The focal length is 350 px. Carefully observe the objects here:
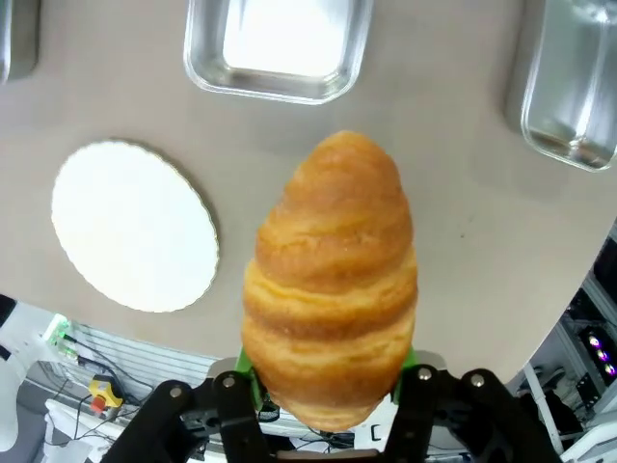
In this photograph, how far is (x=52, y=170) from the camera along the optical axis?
0.335 m

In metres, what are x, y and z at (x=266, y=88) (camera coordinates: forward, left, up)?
(0.253, 0.033, 0.117)

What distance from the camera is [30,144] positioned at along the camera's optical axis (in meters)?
0.317

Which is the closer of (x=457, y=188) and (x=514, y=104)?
(x=514, y=104)

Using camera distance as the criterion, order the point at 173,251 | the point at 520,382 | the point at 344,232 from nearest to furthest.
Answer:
1. the point at 344,232
2. the point at 173,251
3. the point at 520,382

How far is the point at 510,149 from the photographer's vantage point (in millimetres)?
295

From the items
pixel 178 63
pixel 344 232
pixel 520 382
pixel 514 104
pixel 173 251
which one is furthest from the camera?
pixel 520 382

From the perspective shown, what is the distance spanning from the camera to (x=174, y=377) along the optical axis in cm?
75.6

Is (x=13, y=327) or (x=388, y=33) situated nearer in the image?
(x=388, y=33)

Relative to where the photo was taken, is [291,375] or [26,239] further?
[26,239]

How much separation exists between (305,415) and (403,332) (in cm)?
4.3

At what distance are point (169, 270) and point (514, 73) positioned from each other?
1.368ft

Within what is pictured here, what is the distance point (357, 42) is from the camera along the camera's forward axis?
8.67 inches

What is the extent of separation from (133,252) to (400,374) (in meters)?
0.364

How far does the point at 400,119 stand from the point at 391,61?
53mm

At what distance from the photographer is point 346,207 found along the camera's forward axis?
0.088 m

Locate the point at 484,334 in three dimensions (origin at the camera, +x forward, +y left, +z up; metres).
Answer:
(0.425, -0.240, -0.131)

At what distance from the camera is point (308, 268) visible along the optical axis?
0.300 ft

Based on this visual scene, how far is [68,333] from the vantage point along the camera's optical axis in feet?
2.203

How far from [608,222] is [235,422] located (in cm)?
46.7

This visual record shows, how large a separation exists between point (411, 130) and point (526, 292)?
0.871 feet

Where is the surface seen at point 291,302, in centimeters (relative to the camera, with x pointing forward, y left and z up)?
(9.5, 0.5, -1.7)

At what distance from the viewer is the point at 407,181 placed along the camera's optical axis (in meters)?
0.323
